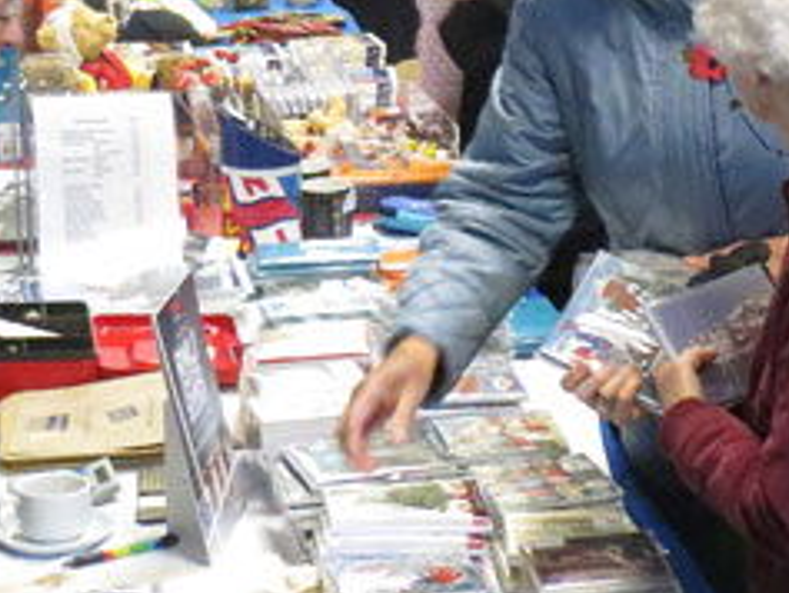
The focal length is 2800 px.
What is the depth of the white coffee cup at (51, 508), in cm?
311.9
